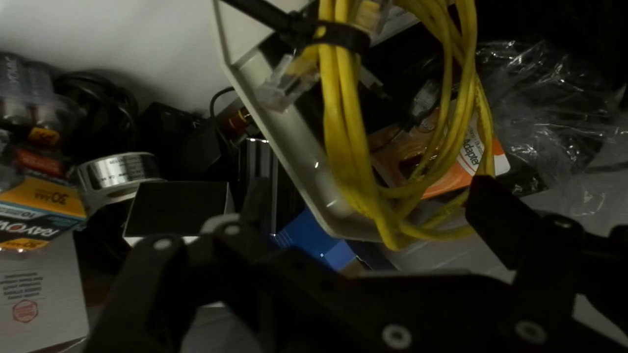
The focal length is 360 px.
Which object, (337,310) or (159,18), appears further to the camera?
(159,18)

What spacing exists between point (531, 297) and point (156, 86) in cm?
30.7

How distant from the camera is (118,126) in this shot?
10.66 inches

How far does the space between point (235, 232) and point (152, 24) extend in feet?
0.70

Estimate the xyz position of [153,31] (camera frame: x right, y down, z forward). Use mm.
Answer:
(-116, -106, 260)

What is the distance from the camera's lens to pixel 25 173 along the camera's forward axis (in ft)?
0.67

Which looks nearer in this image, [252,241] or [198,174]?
[252,241]

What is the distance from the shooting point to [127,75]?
11.07 inches

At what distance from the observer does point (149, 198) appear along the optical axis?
0.879 feet

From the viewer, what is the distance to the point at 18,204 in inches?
7.73

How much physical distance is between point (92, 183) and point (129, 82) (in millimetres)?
88

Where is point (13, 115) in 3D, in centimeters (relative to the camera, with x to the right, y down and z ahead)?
(-17.4, -3.6, 20.8)

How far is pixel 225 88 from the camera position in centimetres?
34.1

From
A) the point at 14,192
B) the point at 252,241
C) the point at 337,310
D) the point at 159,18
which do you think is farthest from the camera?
the point at 159,18

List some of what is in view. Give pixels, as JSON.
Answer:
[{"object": "yellow cable", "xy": [339, 137]}]

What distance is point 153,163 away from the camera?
28.5cm

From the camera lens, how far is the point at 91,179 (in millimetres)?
252

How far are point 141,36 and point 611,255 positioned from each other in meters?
0.29
